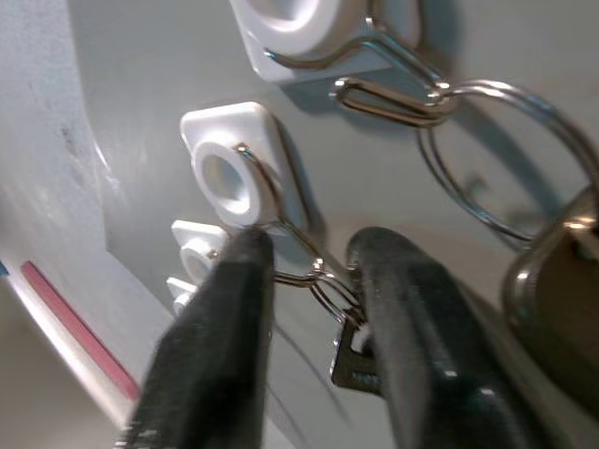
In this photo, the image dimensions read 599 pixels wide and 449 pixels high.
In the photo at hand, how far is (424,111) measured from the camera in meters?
0.072

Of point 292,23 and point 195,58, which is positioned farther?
point 195,58

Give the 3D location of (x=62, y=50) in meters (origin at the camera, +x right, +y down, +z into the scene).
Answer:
(-0.102, -0.075, 0.176)

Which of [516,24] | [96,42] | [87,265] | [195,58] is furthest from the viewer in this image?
[87,265]

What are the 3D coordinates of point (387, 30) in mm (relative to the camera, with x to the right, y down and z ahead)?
(15, -33, 71)

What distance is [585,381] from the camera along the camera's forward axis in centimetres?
6.3

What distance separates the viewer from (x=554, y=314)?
0.210ft

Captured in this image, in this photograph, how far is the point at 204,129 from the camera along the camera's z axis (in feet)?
0.407

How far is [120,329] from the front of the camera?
1.431ft

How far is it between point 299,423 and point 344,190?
15.7 centimetres

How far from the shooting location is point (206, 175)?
131 millimetres

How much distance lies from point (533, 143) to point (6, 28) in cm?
25.1

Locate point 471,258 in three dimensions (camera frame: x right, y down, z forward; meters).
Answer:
(0.036, 0.007, 0.088)

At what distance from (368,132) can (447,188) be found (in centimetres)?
2.0

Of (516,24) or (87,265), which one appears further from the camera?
(87,265)

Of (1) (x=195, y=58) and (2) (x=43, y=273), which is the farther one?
(2) (x=43, y=273)

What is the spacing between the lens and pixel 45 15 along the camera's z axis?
17.0cm

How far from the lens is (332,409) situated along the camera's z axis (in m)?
0.177

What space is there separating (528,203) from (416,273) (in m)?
0.024

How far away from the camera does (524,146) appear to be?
71mm

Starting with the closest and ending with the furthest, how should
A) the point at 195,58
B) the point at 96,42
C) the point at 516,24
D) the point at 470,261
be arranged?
the point at 516,24, the point at 470,261, the point at 195,58, the point at 96,42

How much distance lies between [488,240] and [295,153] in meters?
0.052
